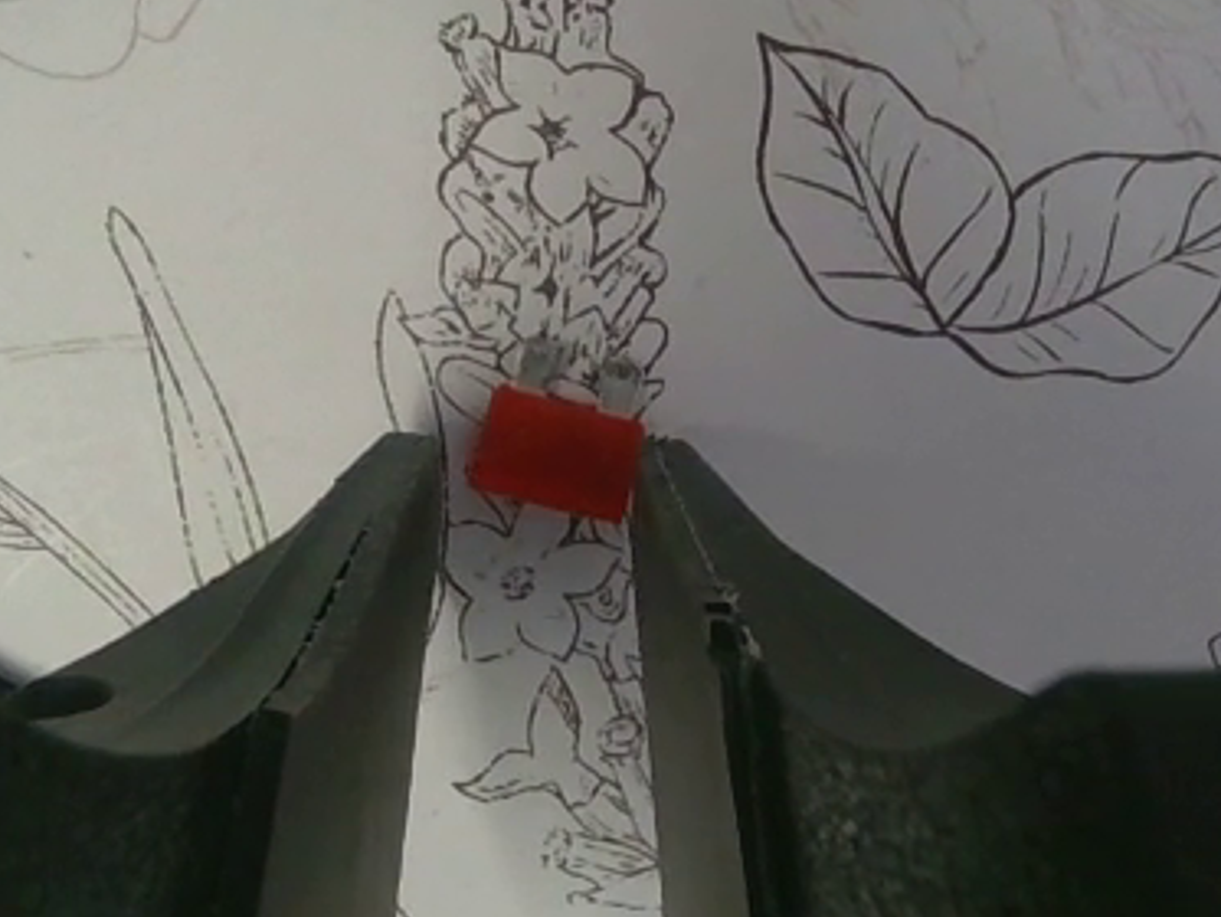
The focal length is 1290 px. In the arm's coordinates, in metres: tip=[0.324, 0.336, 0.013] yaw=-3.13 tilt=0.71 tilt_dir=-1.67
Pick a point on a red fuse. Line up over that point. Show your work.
Red fuse: pixel (548, 450)
Going straight down, the gripper lands at: (504, 459)
Error right in the image ≈ 0.005 m
Error up in the image ≈ 0.001 m
Image right, in the arm's axes = (cos(yaw), sin(yaw)) = (cos(-3.13), sin(-3.13)) = (-1.000, -0.012)
Image up, in the arm's axes = (-sin(yaw), cos(yaw)) = (0.012, -1.000)
Move = error right × image right + error up × image up = 0.005 × (-1.000, -0.012) + 0.001 × (0.012, -1.000) = (-0.005, -0.001) m
Goal = tip + move = (0.324, 0.336) + (-0.005, -0.001) = (0.319, 0.335) m
Distance to move = √((-0.005)² + (-0.001)²) = 0.005 m
Lined up before moving (within 0.02 m)? 0.005 < 0.02, so yes
